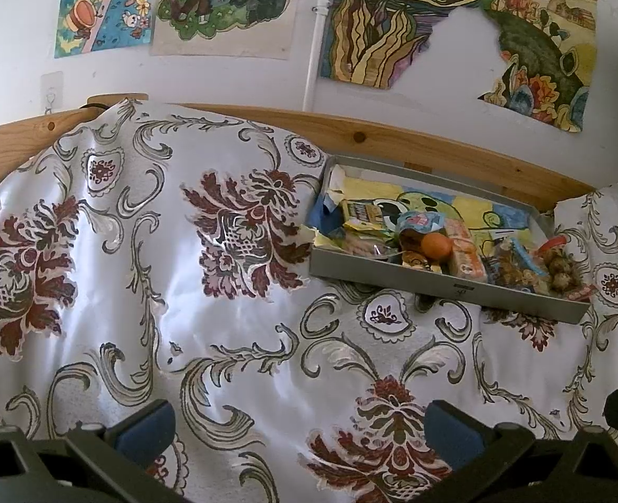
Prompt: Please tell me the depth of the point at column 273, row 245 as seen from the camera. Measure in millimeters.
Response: 435 millimeters

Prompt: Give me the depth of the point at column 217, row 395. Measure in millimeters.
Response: 277 millimeters

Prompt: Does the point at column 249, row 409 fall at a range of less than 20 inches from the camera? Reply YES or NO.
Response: YES

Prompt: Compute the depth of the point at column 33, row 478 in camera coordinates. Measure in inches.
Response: 2.1 inches

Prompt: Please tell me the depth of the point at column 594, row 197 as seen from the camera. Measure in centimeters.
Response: 52.7 centimeters

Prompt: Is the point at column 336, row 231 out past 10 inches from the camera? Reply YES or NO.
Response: YES

